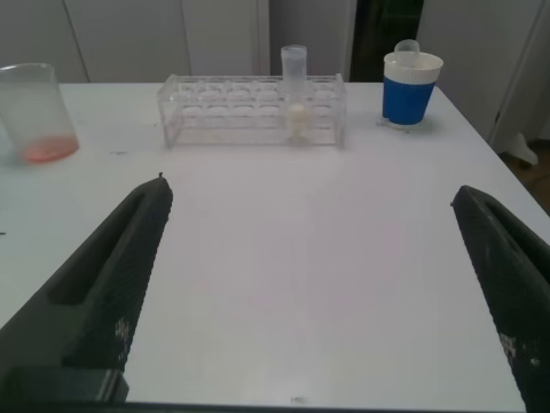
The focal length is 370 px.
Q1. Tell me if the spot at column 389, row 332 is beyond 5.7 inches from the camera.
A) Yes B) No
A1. A

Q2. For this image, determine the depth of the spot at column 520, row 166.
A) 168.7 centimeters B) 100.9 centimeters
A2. A

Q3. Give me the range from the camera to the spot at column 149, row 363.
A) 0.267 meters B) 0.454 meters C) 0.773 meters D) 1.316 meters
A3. A

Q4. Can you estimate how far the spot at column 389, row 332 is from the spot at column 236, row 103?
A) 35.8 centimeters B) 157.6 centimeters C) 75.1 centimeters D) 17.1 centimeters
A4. A

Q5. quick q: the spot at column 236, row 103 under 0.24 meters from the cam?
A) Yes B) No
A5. B

